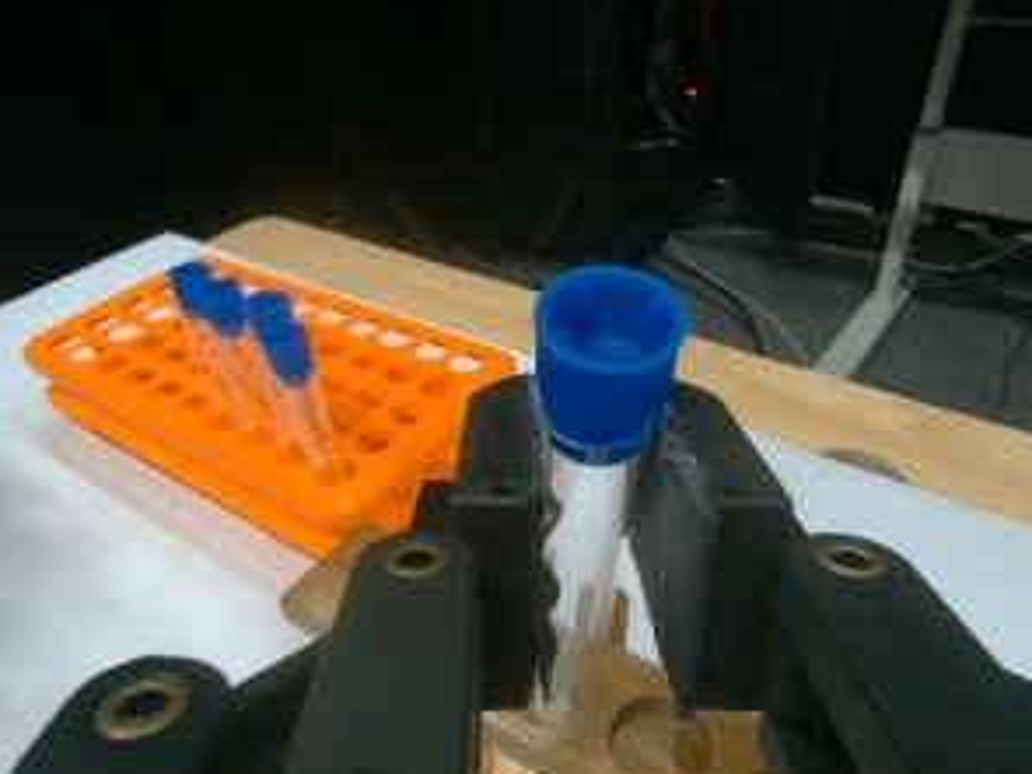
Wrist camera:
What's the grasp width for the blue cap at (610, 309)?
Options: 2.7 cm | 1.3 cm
1.3 cm
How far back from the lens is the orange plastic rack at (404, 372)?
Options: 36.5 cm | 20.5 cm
36.5 cm
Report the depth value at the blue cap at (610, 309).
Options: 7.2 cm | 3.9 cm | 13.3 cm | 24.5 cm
7.2 cm
